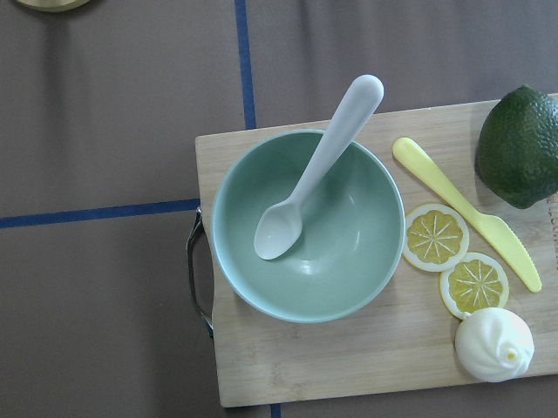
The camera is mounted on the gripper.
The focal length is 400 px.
### What distance separates the spot at pixel (x=216, y=309) from the camera?
(A) 156.3 cm (B) 35.3 cm (C) 74.2 cm
B

### How far from the camera would you say the cutting board located at (x=348, y=365) is?
(A) 19.9 cm (B) 34.4 cm (C) 59.5 cm (D) 11.5 cm
B

### Would you say the spot at pixel (x=515, y=205) or the spot at pixel (x=316, y=60) is farther from the camera?
(A) the spot at pixel (x=515, y=205) (B) the spot at pixel (x=316, y=60)
B

### Tell me the distance from the camera to the spot at pixel (x=315, y=371).
(A) 56.7 cm (B) 93.3 cm (C) 34.5 cm (D) 153.5 cm
C

### Q: distance between the cutting board located at (x=348, y=365) and the spot at pixel (x=483, y=131)?
(A) 11.9 cm (B) 22.5 cm
B

### What depth would a depth sensor at the camera report for the spot at pixel (x=483, y=131)?
(A) 33.0 cm (B) 62.2 cm
A

### What's the z-distance of the spot at pixel (x=219, y=300) from the camera?
(A) 35.3 cm (B) 51.4 cm
A

